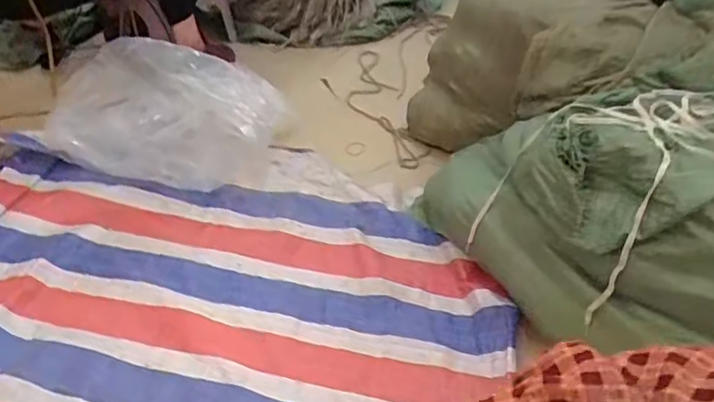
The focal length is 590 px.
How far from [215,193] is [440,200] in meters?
0.441

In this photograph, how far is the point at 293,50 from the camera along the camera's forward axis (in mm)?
1606

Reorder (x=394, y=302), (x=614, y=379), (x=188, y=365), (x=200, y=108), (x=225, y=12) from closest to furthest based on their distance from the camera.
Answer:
(x=614, y=379)
(x=188, y=365)
(x=394, y=302)
(x=200, y=108)
(x=225, y=12)

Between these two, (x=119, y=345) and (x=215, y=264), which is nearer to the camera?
(x=119, y=345)

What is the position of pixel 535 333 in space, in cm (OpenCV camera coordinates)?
(28.5, 21.2, 95.4)

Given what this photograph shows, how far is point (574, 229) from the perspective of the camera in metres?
0.813

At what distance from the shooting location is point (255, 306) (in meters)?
1.008

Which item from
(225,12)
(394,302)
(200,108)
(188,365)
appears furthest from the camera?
(225,12)

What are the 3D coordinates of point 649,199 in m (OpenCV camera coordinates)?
(0.372, -0.001, 0.766)

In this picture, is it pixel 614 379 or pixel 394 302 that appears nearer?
pixel 614 379

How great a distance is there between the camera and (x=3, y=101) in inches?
64.89

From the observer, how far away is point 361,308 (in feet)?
3.374

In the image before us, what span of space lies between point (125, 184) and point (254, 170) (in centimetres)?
25.8

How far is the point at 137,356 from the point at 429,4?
4.469ft

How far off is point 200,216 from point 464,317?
53.3 cm

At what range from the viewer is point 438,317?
40.47 inches

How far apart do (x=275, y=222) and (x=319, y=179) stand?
0.162 metres

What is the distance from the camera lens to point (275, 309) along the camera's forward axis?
3.322 ft

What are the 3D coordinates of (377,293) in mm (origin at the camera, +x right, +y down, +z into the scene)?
(36, 163, 1039)

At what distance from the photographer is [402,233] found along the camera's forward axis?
114.0cm

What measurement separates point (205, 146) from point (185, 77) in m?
0.140

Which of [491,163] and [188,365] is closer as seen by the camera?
[188,365]

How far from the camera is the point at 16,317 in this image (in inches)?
36.26
